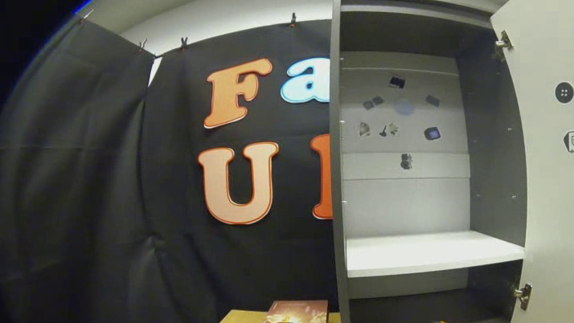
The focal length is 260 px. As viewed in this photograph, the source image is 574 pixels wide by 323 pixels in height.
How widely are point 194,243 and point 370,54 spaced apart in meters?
1.018

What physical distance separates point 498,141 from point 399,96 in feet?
1.087

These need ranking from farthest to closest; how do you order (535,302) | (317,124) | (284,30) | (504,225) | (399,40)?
1. (284,30)
2. (317,124)
3. (399,40)
4. (504,225)
5. (535,302)

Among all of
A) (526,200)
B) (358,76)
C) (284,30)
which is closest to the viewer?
(526,200)

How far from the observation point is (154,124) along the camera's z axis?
3.359ft

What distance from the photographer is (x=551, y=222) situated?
23.3cm

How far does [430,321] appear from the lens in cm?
37.9

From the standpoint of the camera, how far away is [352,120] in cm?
70.8

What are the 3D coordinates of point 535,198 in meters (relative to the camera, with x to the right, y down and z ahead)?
(0.422, 0.048, 0.286)

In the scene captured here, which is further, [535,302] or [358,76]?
[358,76]

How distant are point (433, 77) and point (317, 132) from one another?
448 mm

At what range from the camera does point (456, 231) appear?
21.59 inches

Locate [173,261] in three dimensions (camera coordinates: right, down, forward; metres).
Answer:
(-0.506, 0.424, 0.935)

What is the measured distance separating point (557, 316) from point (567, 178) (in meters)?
0.261

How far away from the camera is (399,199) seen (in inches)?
24.78

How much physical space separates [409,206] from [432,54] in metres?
0.565

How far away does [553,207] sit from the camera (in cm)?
23.5

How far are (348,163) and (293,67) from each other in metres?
0.581

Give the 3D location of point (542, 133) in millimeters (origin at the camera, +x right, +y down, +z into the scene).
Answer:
(414, -89, 277)

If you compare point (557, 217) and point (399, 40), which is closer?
point (557, 217)

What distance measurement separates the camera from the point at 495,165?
0.452 meters

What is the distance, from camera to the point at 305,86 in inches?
38.27
